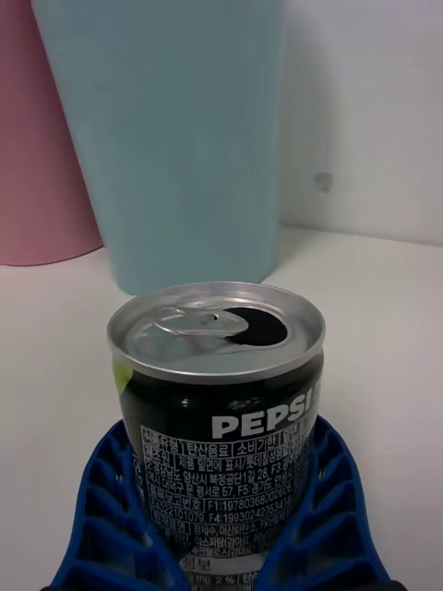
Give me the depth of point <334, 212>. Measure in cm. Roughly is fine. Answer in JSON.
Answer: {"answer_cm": 36}
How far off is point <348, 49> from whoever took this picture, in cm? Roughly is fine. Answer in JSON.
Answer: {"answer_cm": 28}
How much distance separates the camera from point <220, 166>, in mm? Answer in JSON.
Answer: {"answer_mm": 230}
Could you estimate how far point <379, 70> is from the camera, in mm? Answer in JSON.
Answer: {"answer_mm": 281}
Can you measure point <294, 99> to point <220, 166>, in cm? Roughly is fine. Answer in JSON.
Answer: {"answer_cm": 14}
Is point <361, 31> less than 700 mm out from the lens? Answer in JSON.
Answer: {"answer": true}
